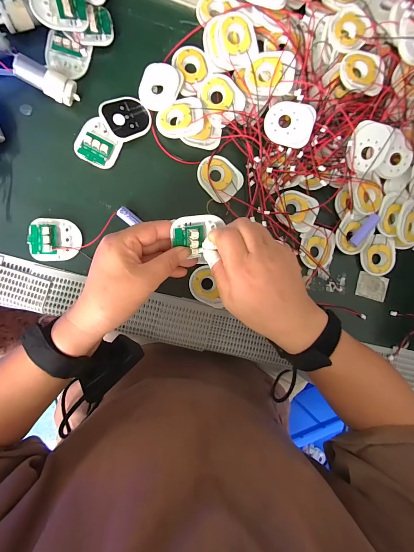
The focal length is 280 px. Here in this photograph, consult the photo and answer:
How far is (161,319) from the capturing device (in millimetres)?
350

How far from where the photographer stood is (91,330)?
0.232 m

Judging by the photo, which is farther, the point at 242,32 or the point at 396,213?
the point at 396,213

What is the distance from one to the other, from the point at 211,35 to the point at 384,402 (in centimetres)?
45.2

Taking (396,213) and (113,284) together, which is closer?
(113,284)

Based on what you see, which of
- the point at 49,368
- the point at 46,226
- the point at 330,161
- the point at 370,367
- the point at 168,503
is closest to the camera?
the point at 168,503

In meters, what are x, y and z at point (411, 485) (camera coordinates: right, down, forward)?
(0.170, 0.174, 0.230)

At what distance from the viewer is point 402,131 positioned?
0.350 meters

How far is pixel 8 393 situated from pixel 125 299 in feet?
0.424

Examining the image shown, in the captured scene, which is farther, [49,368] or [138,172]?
[138,172]

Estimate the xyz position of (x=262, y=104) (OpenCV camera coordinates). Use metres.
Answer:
(0.069, -0.212, 0.342)

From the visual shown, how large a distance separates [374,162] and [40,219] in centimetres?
41.4

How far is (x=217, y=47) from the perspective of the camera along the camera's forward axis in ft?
1.098

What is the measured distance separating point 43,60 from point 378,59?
1.325 ft

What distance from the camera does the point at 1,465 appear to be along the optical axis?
0.229m

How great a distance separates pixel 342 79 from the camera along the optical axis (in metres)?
0.336

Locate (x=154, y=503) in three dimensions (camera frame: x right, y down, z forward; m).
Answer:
(-0.038, 0.162, 0.197)

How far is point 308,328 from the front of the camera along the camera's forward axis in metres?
0.254

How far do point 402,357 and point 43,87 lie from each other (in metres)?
0.574

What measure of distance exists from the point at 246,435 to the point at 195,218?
210mm

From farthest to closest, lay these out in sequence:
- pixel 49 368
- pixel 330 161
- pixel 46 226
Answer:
1. pixel 330 161
2. pixel 46 226
3. pixel 49 368

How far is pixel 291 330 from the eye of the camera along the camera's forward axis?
250mm

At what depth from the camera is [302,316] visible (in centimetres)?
25.3
